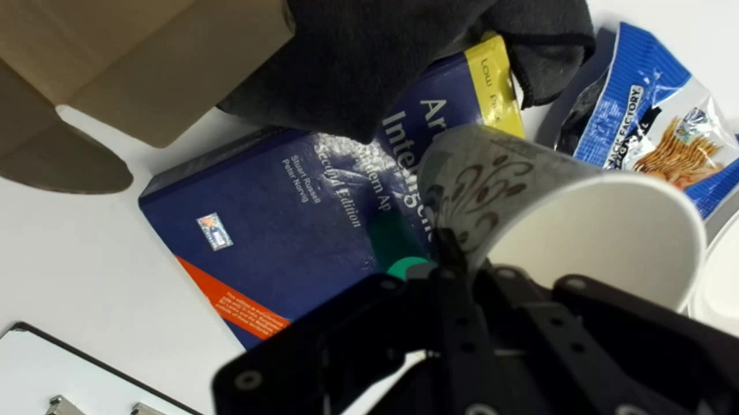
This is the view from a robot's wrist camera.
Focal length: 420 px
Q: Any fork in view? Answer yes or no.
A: No.
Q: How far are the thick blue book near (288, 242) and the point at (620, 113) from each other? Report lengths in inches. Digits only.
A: 9.4
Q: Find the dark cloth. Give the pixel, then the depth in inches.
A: (358, 68), 8.4 inches
